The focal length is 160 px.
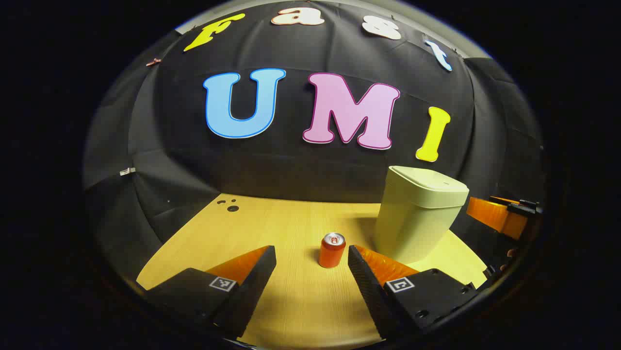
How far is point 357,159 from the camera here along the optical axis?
60.4cm

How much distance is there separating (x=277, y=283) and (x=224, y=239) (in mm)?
247

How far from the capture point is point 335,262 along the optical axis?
13.71 inches

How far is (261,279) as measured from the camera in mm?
106

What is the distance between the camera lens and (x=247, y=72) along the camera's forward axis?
1.374 feet

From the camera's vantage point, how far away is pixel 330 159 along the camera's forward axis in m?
0.610

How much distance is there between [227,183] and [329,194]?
490 millimetres

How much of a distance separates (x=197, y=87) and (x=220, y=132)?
28.5cm

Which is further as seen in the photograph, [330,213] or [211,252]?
[330,213]

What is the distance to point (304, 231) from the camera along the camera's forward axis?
1.704ft

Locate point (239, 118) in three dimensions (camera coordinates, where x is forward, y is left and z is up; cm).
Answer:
(50.9, 27.2, 26.7)

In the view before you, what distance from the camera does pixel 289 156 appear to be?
606 mm

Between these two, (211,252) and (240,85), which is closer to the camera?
(211,252)

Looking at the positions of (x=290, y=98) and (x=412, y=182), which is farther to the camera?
(x=290, y=98)

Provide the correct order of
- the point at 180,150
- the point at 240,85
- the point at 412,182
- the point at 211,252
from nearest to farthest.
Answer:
the point at 412,182
the point at 211,252
the point at 240,85
the point at 180,150

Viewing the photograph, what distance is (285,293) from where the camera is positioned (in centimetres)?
26.9

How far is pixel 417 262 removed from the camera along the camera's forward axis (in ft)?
1.111

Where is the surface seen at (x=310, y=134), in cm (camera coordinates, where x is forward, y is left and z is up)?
(55.7, -0.1, 19.4)

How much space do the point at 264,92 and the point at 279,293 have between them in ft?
2.300

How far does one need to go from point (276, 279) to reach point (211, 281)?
1.041ft

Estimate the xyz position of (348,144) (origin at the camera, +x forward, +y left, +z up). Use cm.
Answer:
(57.4, -14.5, 15.6)

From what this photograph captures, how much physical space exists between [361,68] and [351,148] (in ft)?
1.237

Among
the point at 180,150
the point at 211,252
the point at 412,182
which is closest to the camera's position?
the point at 412,182
